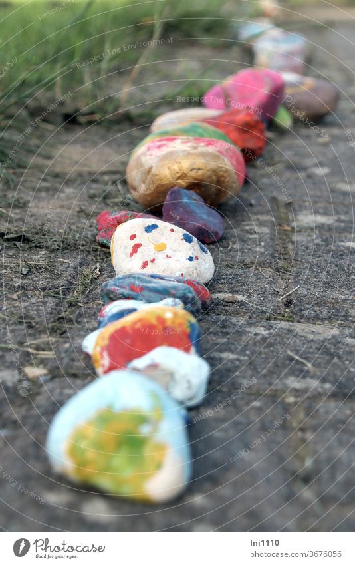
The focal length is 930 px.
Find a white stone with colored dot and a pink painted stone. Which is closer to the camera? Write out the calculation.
White stone with colored dot: pixel (159, 250), depth ~ 60.2 cm
Pink painted stone: pixel (248, 92), depth ~ 89.5 cm
Comparison: 60.2 < 89.5
Closer: white stone with colored dot
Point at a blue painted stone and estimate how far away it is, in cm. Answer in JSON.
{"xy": [123, 438], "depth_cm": 47.2}
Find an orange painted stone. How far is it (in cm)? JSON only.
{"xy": [144, 337], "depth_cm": 52.4}
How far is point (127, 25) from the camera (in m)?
1.053
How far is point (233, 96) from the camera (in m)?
0.906
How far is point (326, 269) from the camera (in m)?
0.660
